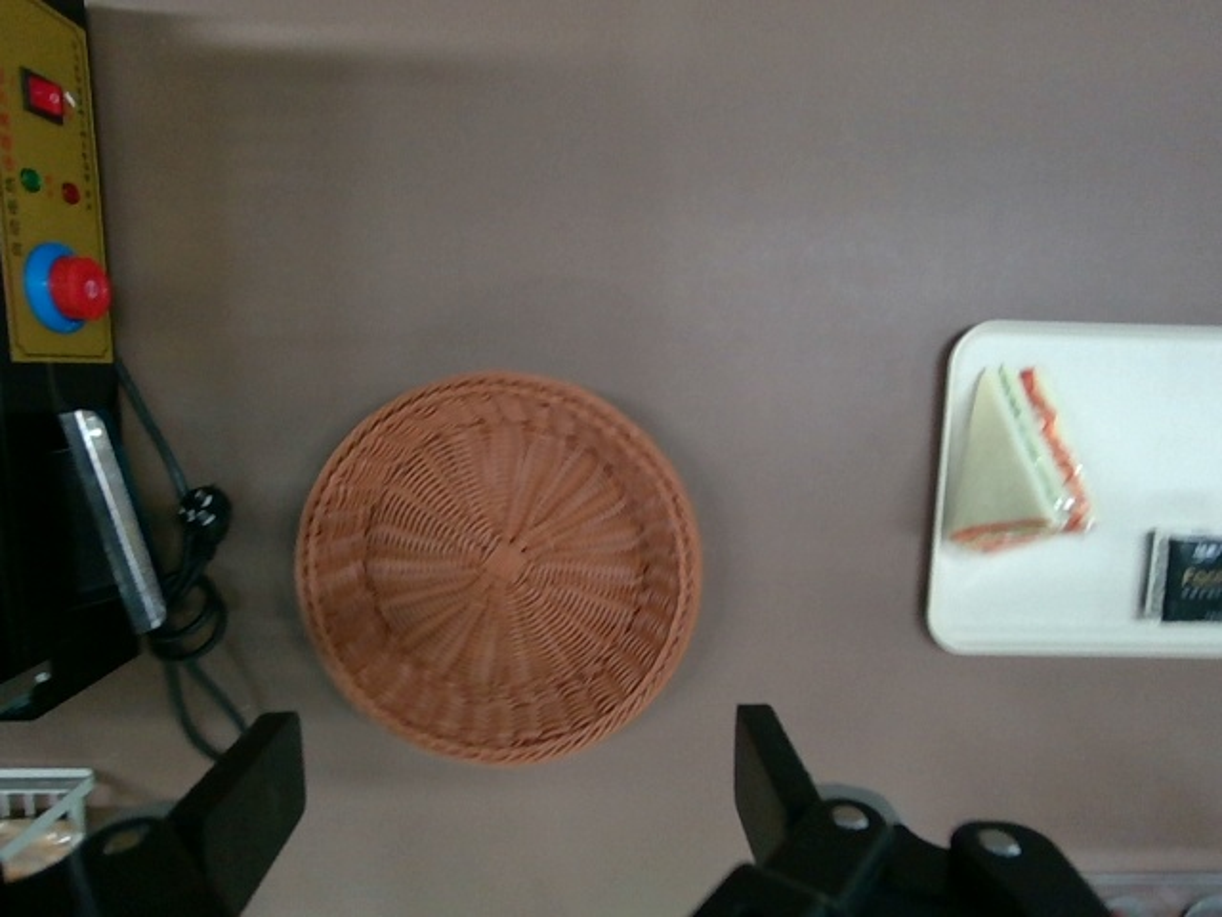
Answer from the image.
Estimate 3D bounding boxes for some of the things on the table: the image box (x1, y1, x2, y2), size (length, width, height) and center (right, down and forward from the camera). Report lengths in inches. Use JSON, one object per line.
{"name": "round wicker basket", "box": [296, 373, 701, 764], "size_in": [11.2, 11.0, 2.2], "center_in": [-3.2, 3.2, 22.1]}

